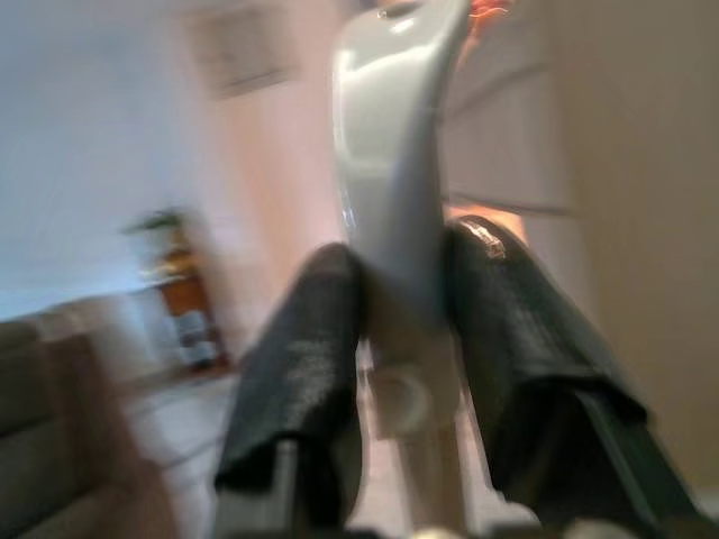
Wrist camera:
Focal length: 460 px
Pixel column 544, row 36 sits 93 cm from the camera.
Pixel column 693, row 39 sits 92 cm from the camera.
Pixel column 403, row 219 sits 8 cm from the camera.
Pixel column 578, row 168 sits 96 cm from the camera.
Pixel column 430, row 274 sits 8 cm from the camera.
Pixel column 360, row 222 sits 9 cm from the camera.
